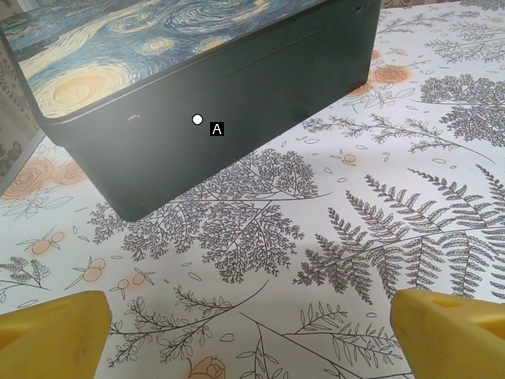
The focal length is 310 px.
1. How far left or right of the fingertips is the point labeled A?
Left: 37 mm
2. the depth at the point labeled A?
Roughly 184 mm
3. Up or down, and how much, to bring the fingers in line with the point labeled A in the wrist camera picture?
Up: 29 mm
